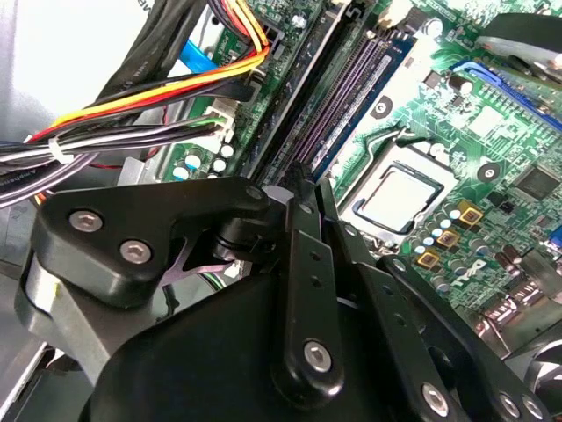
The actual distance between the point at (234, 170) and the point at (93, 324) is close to 12 cm.
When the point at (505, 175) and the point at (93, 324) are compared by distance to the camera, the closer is the point at (93, 324).
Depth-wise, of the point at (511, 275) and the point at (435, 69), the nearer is the point at (435, 69).
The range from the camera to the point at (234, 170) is 18 cm.
